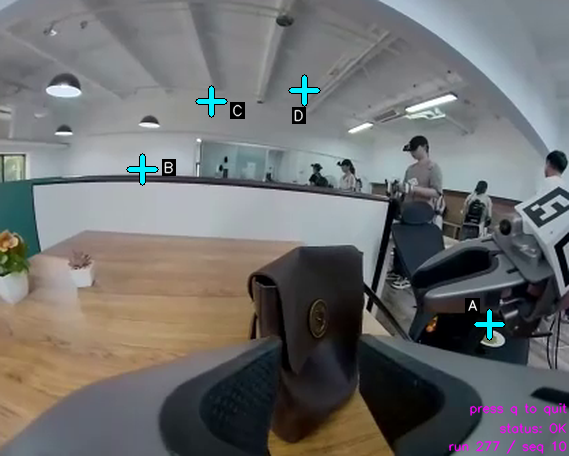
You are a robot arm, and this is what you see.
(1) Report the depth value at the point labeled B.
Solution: 5.27 meters
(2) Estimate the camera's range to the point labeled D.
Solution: 4.84 meters
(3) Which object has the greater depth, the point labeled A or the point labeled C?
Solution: The point labeled C
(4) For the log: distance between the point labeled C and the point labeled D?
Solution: 2.55 meters
